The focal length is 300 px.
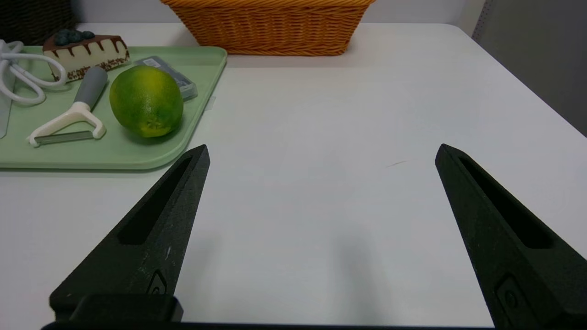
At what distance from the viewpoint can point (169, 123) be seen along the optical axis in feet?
0.907

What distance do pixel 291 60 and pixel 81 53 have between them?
280mm

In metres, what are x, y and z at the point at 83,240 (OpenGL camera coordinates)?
(-0.156, -0.054, -0.216)

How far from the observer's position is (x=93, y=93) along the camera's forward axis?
0.344m

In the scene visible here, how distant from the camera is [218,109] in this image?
34.2 centimetres

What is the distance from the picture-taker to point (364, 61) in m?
0.439

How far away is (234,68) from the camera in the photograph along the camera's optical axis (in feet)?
1.386

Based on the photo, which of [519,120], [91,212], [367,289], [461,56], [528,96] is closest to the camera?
[367,289]

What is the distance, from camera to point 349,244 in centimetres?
21.2

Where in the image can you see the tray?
[114, 155]

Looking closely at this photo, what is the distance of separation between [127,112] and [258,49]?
0.253m

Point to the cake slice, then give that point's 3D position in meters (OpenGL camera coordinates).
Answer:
(85, 50), at (-0.276, 0.153, -0.386)

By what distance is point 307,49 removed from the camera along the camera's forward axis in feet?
1.462

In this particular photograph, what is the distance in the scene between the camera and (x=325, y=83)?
389mm

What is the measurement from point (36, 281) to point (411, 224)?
0.260 m

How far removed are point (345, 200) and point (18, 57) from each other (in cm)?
42.8

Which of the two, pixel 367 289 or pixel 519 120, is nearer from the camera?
pixel 367 289

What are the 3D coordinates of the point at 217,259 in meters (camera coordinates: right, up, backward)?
(-0.054, -0.063, -0.204)

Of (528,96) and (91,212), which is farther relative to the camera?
(528,96)
